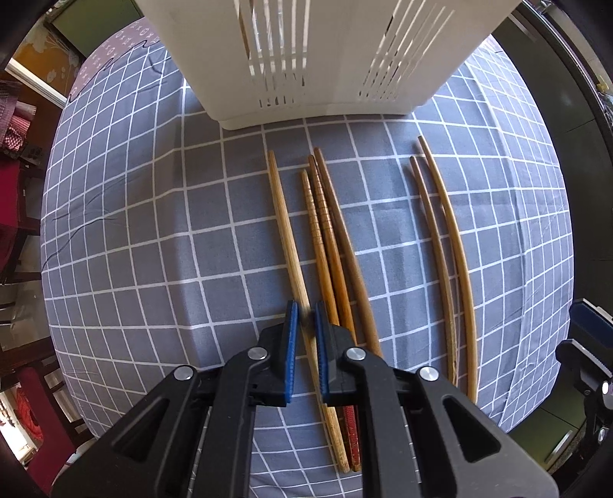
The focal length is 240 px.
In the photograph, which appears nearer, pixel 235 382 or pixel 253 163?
pixel 235 382

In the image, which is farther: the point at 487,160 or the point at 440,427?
the point at 487,160

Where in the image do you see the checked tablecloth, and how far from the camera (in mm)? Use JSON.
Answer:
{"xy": [153, 230], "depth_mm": 127}

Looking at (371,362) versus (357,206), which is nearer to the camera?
(371,362)

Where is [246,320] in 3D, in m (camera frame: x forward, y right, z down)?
(0.128, -0.033, 0.040)

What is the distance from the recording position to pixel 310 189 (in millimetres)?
129

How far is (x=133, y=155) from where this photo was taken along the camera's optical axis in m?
0.13

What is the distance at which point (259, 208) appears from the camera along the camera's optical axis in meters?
0.13

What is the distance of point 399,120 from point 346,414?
0.654 ft

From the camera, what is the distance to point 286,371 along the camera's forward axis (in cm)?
7.3

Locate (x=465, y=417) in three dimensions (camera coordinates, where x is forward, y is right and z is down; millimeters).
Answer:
(44, 47, 49)

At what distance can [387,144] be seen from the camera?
0.13m

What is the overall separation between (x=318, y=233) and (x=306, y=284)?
29 mm

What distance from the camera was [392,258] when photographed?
131 mm

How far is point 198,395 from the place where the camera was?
6.1 centimetres

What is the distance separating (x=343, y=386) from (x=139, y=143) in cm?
19.0

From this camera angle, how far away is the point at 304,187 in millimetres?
129

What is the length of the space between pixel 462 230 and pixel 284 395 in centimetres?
14.5
